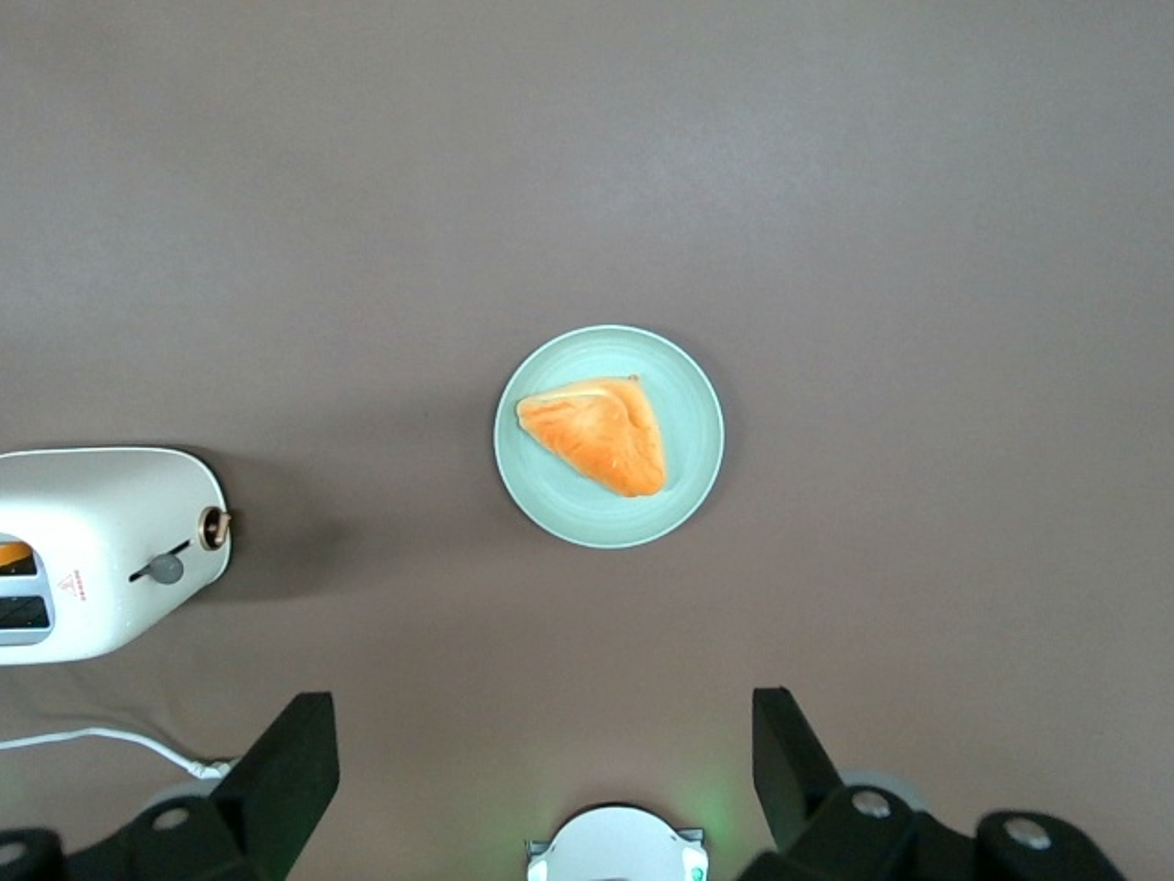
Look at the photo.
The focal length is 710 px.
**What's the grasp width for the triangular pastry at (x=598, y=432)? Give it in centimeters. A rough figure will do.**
Approx. 9 centimeters.

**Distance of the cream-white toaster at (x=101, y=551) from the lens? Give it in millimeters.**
Approx. 503 millimeters.

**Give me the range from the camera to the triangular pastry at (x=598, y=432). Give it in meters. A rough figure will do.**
Approx. 0.59 meters.

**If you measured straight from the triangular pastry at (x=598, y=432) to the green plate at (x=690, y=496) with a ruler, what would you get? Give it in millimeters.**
Approx. 108 millimeters.

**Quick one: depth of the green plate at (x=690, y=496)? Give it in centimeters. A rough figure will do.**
Approx. 63 centimeters.

